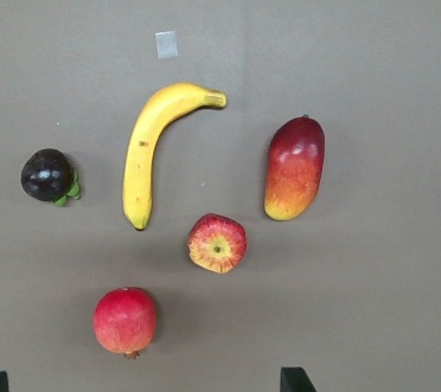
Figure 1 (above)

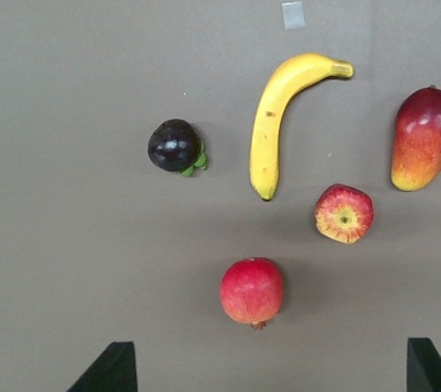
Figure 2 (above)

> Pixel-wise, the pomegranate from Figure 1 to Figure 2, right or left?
right
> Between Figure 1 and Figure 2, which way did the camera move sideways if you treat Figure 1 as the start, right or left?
left
